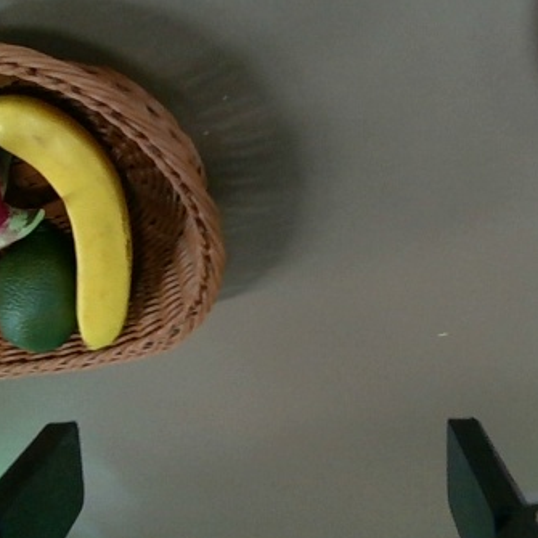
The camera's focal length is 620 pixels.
### My fingers vs the wicker basket at (x=175, y=222): how far apart, left to right, in inches? Round it. Don't use digits.
Three inches left.

### How far would the fingers have to move in a straight line to touch the banana at (x=24, y=126), in inches? Round it. Don't use digits.
Ten inches.

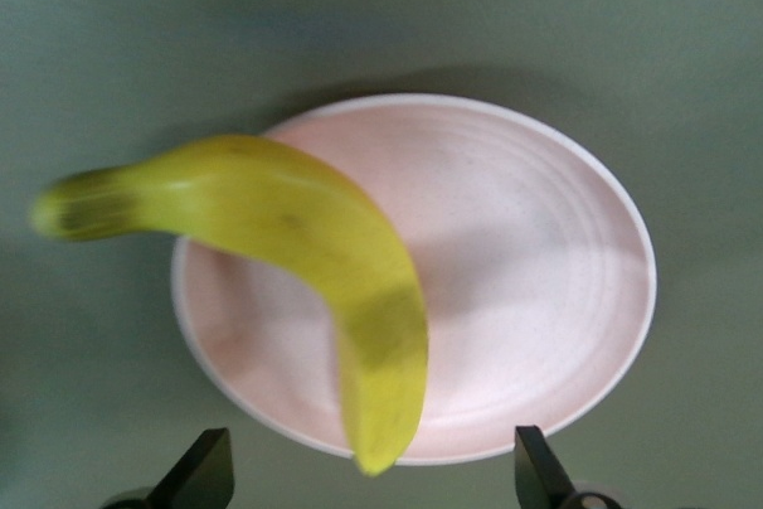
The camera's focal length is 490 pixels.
### How far would the fingers have to move in a straight line to touch the pale pink plate at (x=526, y=240), in inches? Round it. Don't use digits.
Four inches.

